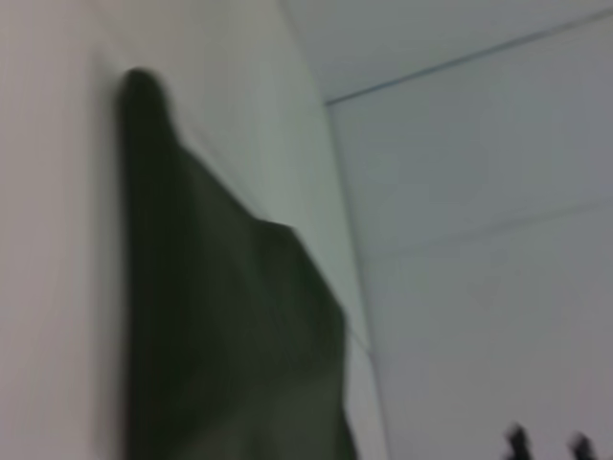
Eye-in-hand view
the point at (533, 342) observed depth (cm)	92
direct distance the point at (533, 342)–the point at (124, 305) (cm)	77
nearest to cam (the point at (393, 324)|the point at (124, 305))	point at (124, 305)
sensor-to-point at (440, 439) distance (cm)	90
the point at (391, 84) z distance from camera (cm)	125
